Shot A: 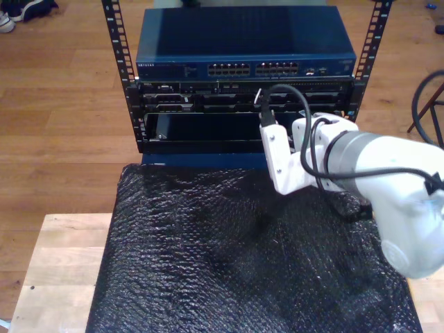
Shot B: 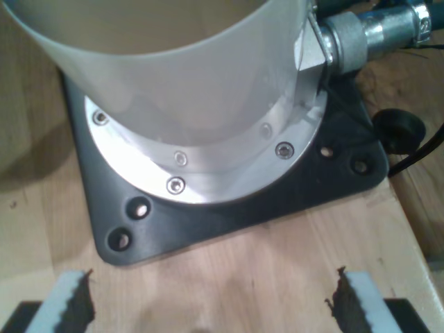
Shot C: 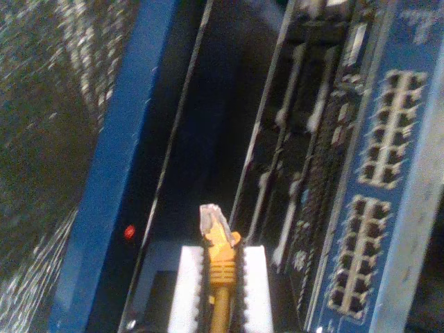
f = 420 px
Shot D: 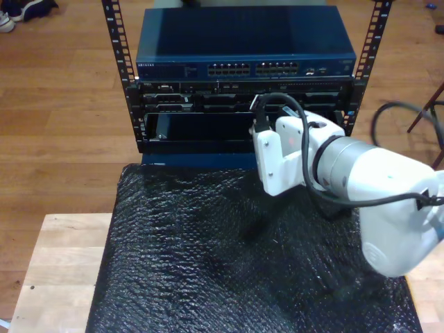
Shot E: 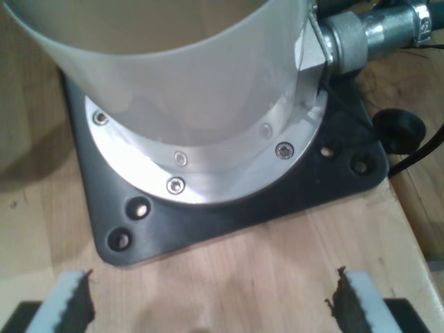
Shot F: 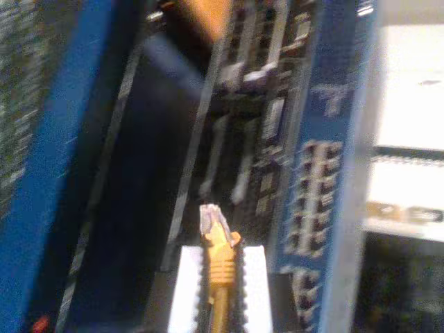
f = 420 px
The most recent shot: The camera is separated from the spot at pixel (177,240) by 34.0 centimetres.
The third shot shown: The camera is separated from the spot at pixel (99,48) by 33.0 centimetres.
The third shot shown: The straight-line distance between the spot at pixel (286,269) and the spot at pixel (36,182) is 20.3 centimetres.
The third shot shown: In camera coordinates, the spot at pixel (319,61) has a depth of 33.5 centimetres.
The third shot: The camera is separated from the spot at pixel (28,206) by 31.3 centimetres.
